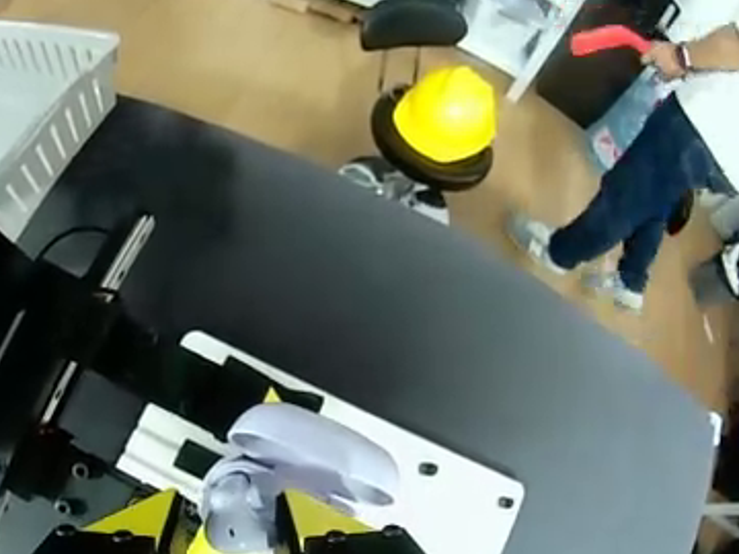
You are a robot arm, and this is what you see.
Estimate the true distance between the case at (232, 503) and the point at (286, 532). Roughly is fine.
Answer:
17 millimetres
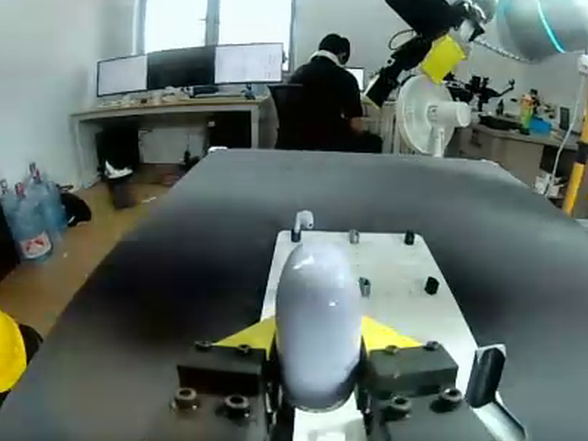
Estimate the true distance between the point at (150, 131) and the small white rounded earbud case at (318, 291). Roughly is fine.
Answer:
3148 millimetres
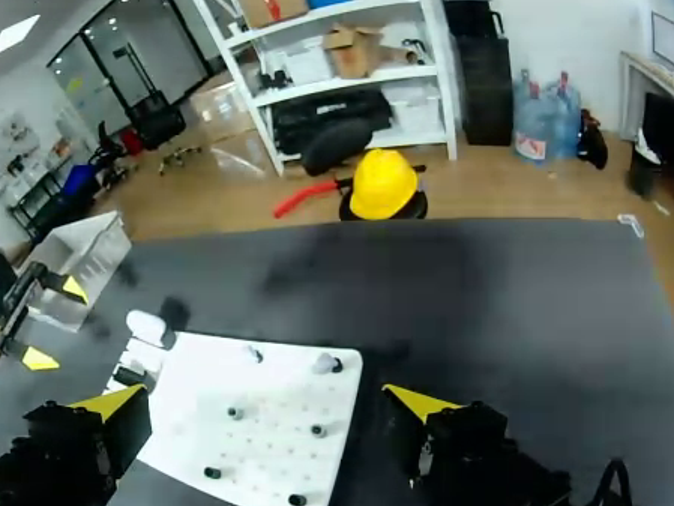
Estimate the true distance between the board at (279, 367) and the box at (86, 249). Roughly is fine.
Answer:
414 millimetres
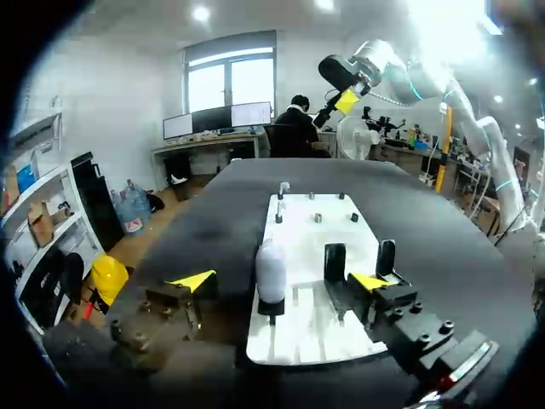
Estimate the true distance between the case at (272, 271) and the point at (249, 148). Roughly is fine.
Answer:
2301 millimetres
